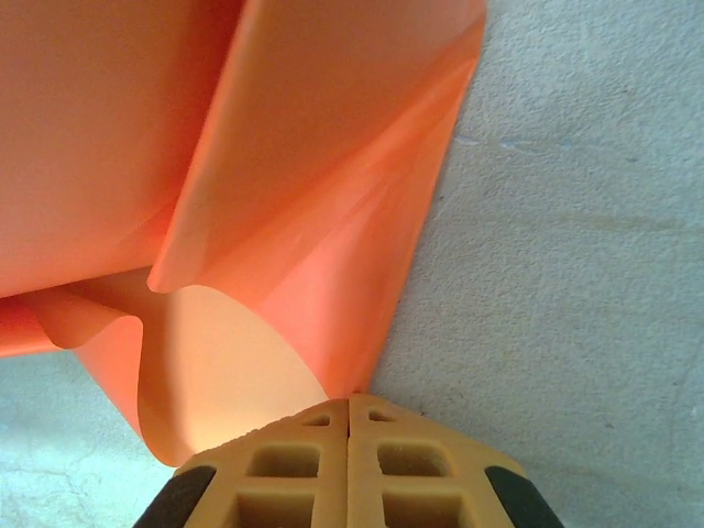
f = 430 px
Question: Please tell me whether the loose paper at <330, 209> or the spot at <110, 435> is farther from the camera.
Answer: The spot at <110, 435> is the more distant one.

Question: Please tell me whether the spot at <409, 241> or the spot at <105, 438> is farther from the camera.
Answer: The spot at <105, 438> is the more distant one.

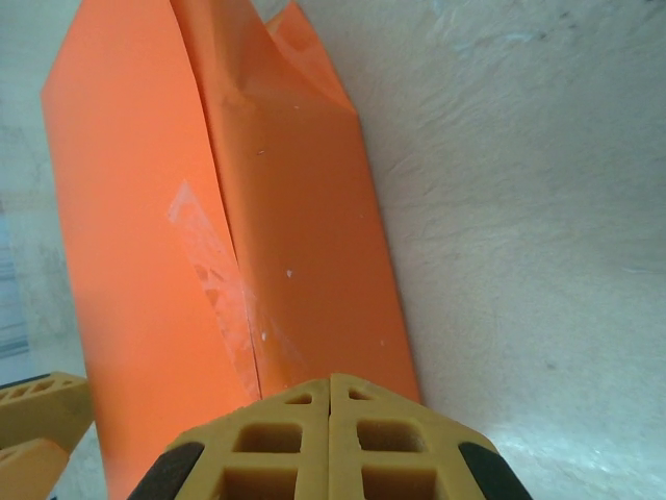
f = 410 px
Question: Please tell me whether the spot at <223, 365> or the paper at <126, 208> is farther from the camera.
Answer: The paper at <126, 208> is the more distant one.

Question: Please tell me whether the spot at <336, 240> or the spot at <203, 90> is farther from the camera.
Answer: The spot at <336, 240> is the more distant one.

